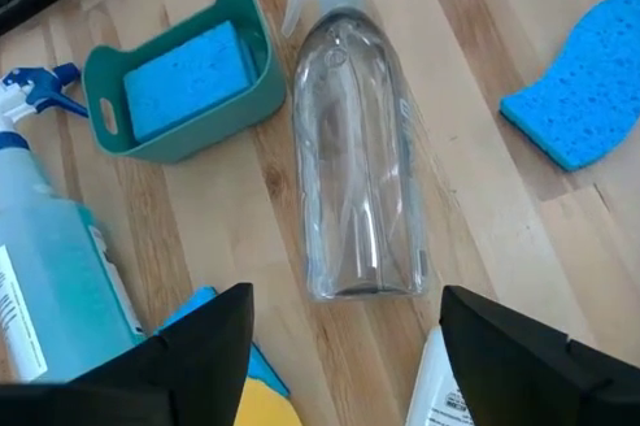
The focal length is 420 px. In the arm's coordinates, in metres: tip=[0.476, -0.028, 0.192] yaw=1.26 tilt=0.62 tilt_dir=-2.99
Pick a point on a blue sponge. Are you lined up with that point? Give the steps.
Blue sponge: at (634, 44)
Spot straight below the gripper: (410, 306)
Gap right in the image ≈ 0.145 m
Gap up in the image ≈ 0.161 m
Image right, in the arm's axes = (cos(yaw), sin(yaw)) = (cos(1.26), sin(1.26)) = (0.306, 0.952)
Image up, in the arm's axes = (-sin(yaw), cos(yaw)) = (-0.952, 0.306)
Move = gap right × image right + gap up × image up = 0.145 × (0.306, 0.952) + 0.161 × (-0.952, 0.306) = (-0.109, 0.187) m
New position = tip + move = (0.476, -0.028) + (-0.109, 0.187) = (0.367, 0.159) m
Distance to move = √((-0.109)² + 0.187²) = 0.216 m
Lined up (within 0.02 m)? 0.216 ≥ 0.02, so no
